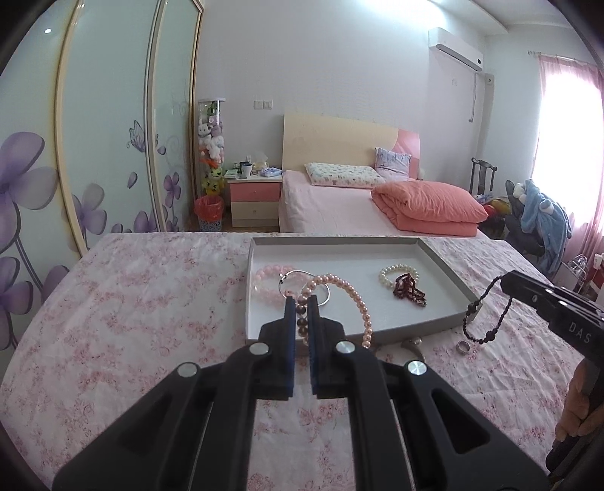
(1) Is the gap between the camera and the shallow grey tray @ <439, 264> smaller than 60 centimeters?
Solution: Yes.
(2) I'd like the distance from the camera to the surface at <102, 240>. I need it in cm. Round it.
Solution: 39 centimeters.
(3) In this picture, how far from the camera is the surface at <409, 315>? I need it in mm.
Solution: 289 millimeters.
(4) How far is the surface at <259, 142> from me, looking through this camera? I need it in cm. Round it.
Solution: 205 centimeters.
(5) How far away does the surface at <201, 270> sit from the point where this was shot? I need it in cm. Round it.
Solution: 35 centimeters.
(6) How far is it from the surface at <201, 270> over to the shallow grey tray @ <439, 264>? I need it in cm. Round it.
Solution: 41 centimeters.
